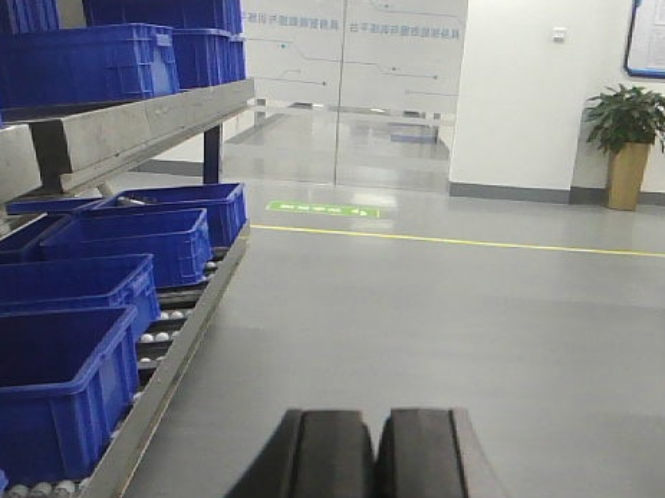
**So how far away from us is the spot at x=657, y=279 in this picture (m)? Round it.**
That's 3.61 metres.

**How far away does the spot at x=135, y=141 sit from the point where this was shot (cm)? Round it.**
Approximately 123 centimetres.

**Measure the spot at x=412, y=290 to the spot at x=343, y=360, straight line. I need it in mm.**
My estimate is 889 millimetres.

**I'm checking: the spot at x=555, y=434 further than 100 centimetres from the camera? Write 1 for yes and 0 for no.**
1

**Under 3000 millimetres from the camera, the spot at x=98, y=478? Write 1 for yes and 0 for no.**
1

